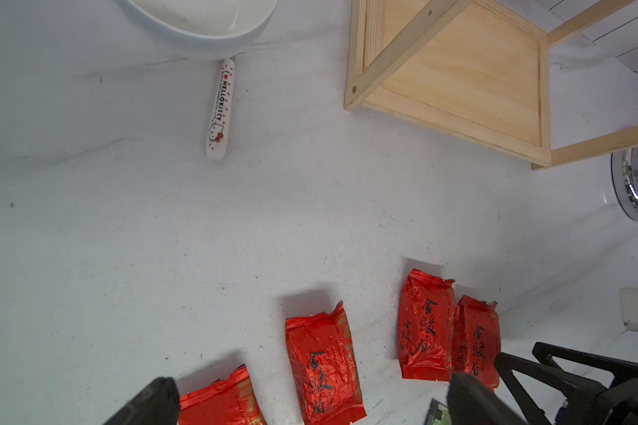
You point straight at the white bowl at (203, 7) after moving 86 mm left and 131 mm up.
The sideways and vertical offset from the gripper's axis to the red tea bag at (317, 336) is 11 mm right and 96 mm down.
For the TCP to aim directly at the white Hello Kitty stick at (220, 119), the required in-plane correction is 69 mm left and 53 mm up.
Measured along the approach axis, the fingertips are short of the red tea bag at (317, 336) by 110 mm.
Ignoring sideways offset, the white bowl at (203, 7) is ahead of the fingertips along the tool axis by 233 mm.
